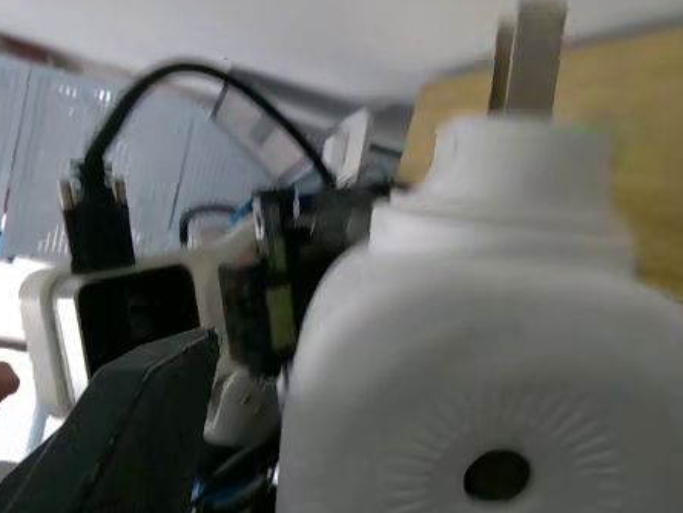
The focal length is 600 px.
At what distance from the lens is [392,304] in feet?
0.244

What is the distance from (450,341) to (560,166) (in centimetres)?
2.6

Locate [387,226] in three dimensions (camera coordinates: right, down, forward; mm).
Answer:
(7, -4, 86)

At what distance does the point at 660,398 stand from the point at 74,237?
16.2 centimetres

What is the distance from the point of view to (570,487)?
0.075 meters

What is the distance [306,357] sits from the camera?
80 mm

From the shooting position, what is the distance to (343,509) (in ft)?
0.259

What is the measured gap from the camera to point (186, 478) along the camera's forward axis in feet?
0.278

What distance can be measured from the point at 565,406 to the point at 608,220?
2.4 cm

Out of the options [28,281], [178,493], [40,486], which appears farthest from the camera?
[28,281]

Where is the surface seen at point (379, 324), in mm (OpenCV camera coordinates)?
(5, 9, 74)

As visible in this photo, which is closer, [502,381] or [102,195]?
[502,381]

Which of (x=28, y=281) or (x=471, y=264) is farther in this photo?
(x=28, y=281)

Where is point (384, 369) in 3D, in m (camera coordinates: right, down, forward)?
(0.005, 0.014, 0.074)

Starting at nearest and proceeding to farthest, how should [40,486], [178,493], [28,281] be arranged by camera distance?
[40,486]
[178,493]
[28,281]

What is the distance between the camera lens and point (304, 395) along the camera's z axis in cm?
7.8

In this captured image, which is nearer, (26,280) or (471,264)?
(471,264)

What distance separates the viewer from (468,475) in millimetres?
80

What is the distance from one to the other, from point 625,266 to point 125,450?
64 mm

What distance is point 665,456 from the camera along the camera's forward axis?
71 mm

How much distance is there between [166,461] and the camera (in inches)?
3.07

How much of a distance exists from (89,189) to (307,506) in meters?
0.130
